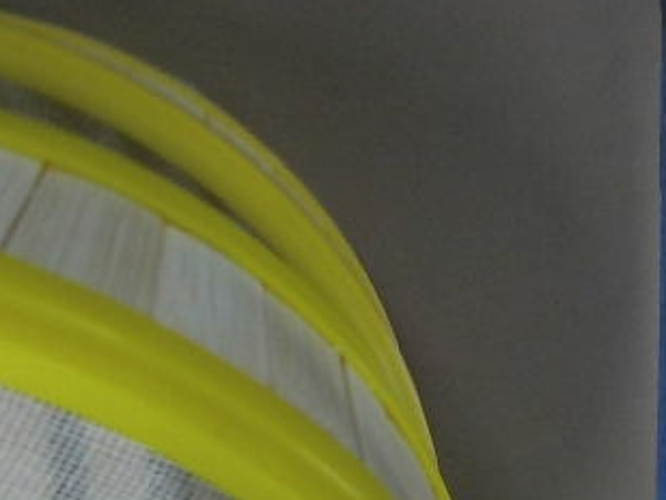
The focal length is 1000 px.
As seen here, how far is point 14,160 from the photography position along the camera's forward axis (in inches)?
5.38

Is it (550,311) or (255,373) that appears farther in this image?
(550,311)

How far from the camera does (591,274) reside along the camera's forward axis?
244 mm

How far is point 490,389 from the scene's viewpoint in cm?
24.8

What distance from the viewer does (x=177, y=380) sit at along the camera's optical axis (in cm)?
10.8

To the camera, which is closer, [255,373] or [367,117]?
[255,373]

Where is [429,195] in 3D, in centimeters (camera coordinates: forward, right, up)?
(23.7, 2.3, 1.3)

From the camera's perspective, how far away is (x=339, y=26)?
228 mm

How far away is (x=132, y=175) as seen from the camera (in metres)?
0.147

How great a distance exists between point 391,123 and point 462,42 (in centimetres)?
2.4

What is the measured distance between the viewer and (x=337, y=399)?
13.5 cm

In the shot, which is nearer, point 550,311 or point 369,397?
point 369,397

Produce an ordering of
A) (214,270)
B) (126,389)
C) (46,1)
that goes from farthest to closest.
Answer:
(46,1), (214,270), (126,389)

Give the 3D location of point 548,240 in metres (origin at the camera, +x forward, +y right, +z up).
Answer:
(0.241, 0.052, 0.002)

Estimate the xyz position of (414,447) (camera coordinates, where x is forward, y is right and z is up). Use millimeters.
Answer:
(161, 13, -32)

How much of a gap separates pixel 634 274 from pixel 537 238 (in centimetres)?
2.7

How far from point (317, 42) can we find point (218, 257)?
0.329ft

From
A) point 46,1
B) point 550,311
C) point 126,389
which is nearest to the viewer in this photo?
point 126,389

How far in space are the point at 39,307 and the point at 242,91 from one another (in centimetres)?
13.1

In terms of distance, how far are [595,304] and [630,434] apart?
0.037 metres

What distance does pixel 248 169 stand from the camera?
0.178 m

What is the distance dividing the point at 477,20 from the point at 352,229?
5.5cm

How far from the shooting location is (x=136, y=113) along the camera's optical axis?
0.173 m
